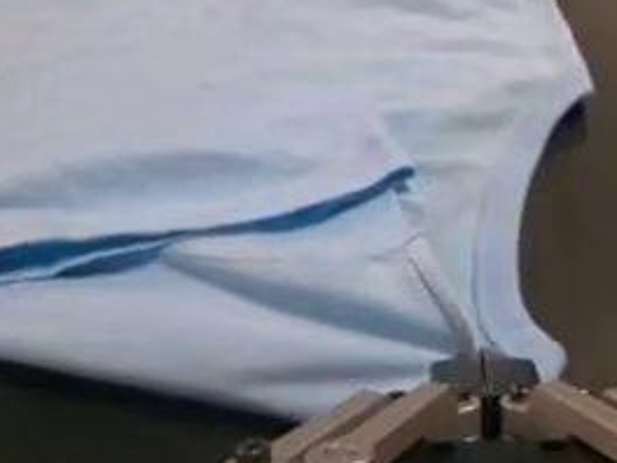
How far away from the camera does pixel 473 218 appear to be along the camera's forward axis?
0.914 ft

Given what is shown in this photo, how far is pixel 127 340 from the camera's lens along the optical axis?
27.5cm

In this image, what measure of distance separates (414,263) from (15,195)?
0.512 ft

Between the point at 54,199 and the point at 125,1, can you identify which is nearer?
the point at 54,199

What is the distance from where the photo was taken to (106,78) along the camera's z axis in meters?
0.366

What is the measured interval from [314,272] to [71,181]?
0.349ft

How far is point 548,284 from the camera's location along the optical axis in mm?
265

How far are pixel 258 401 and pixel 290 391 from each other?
0.011m

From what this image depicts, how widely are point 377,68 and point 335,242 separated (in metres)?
0.102

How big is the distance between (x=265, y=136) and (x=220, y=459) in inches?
4.80

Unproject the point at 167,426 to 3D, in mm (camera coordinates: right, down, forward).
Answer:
(-44, 62, 261)

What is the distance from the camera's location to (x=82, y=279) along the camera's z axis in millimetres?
292

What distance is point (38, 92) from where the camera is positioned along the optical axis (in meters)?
0.366

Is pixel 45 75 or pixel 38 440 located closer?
pixel 38 440

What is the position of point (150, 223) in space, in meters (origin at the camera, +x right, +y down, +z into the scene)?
(-0.056, -0.003, 0.295)

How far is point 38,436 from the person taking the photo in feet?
0.859

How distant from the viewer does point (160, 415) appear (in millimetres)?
266

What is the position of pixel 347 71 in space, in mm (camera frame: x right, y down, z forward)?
(18, -72, 344)

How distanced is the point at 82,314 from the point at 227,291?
0.050 meters

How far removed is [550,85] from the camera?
0.317 meters

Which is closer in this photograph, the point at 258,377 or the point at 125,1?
the point at 258,377
